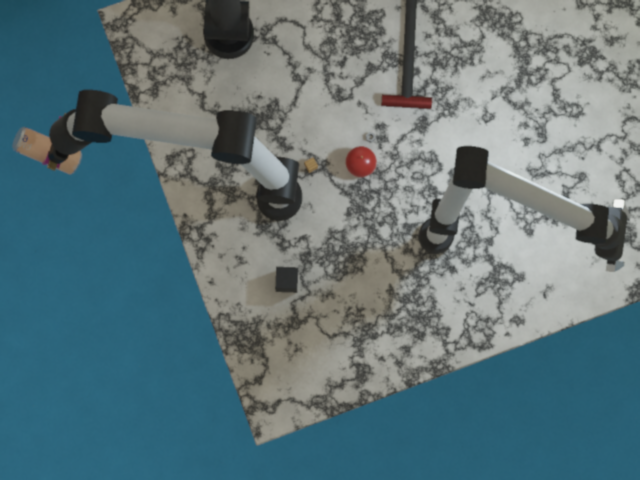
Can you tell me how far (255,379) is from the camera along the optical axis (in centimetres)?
303.9

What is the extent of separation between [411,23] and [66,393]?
1.304 m

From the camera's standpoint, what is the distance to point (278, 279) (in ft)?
9.964

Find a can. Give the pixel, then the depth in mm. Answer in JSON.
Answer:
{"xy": [41, 149], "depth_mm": 2923}

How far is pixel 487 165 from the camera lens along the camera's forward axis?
8.311 feet

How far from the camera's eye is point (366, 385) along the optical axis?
3.041 m

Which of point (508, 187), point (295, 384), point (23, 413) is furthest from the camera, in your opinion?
point (23, 413)

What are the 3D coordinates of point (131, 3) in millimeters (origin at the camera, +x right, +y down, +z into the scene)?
(-419, -526, 3208)

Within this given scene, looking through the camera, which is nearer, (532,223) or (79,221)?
(532,223)

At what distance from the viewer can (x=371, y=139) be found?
3.143 metres

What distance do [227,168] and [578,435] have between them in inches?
47.36

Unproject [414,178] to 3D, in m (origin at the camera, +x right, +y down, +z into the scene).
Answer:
(0.206, -0.134, 3.137)

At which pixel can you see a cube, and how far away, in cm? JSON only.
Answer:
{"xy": [286, 279], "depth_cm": 303.7}

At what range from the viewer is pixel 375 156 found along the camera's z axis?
3.100 metres

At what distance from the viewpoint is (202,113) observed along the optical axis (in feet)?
10.362

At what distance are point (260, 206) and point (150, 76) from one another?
0.390 m

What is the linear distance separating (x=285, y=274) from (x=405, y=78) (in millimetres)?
514

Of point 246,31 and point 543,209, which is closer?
point 543,209

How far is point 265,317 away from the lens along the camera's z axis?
10.062 ft
